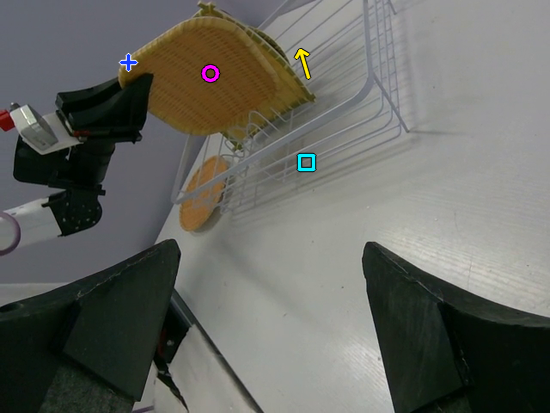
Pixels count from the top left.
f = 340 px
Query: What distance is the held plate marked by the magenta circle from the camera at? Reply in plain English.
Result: Roughly 18.7 in from the viewpoint.
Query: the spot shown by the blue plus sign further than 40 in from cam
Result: No.
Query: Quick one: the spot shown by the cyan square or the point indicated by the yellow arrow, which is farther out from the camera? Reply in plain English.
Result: That's the point indicated by the yellow arrow.
